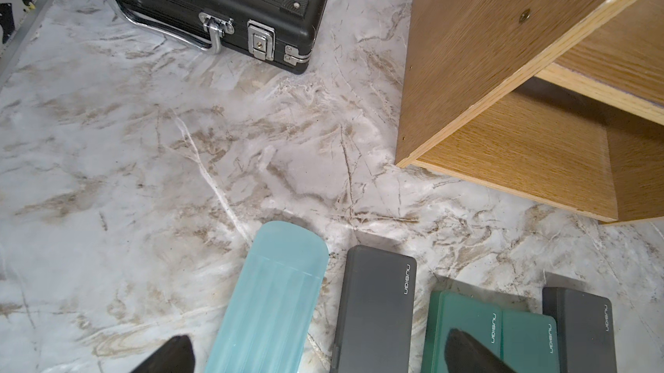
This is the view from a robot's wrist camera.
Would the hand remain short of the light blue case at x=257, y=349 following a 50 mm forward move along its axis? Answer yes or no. yes
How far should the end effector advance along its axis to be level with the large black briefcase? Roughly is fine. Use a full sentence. Ignoring sideways offset, the large black briefcase is ahead of the fingertips along the approach axis by 236 mm.
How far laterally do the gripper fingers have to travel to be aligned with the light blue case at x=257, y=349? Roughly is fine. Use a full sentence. The arm's lateral step to align the jaws with the light blue case at x=257, y=349 is 55 mm left.
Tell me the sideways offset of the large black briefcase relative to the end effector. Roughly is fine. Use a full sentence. Lining my fingers up with the large black briefcase takes a sideways move of 73 mm left.
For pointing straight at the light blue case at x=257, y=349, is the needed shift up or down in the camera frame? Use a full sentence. In the wrist camera image, pointing straight at the light blue case at x=257, y=349 requires the gripper to move down.
